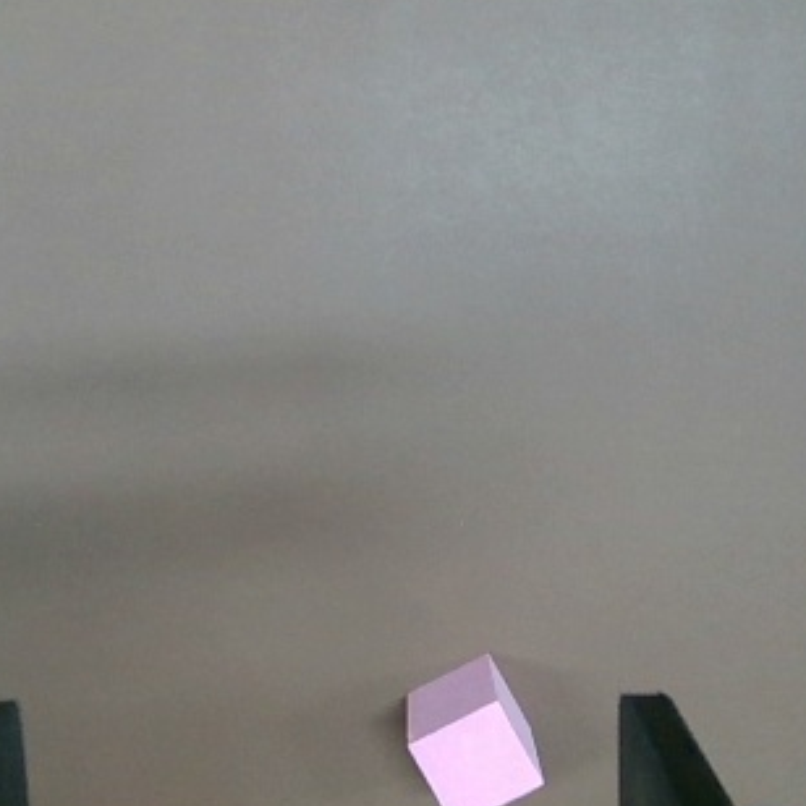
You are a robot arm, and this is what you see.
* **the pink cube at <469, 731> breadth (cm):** 6.5
